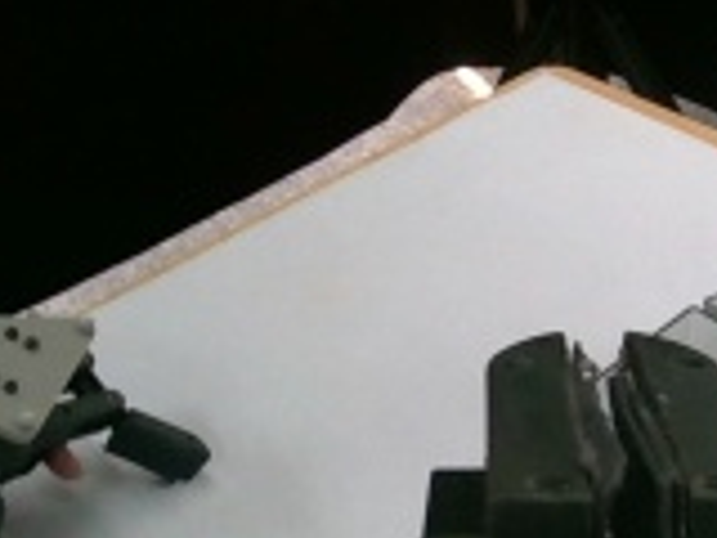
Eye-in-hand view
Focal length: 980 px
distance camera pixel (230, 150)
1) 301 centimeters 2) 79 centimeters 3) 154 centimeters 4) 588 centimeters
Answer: 3
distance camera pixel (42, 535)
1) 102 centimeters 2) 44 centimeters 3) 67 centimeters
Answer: 2
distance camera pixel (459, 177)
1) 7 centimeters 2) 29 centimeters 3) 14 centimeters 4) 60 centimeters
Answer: 4
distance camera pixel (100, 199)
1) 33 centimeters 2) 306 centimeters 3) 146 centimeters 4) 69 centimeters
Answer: 3
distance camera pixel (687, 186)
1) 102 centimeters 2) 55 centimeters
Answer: 2
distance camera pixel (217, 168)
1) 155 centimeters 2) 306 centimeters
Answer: 1
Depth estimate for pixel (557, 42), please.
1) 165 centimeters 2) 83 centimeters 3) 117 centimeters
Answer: 1
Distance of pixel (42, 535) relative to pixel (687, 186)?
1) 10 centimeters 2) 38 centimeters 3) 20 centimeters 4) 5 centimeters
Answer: 2
